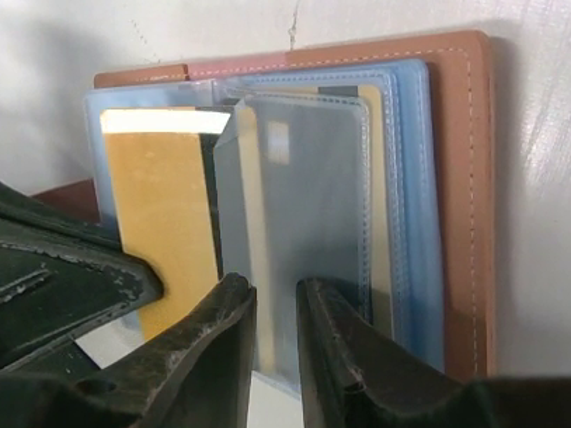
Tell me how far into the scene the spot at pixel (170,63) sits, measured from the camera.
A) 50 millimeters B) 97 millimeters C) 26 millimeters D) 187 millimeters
D
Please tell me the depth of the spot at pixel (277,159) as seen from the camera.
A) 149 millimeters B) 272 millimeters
A
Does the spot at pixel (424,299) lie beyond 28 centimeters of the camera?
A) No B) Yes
A
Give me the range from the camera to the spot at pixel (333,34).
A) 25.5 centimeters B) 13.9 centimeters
B
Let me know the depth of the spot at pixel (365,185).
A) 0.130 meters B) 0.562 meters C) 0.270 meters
A
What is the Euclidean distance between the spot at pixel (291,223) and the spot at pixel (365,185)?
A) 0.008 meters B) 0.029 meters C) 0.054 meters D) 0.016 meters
B
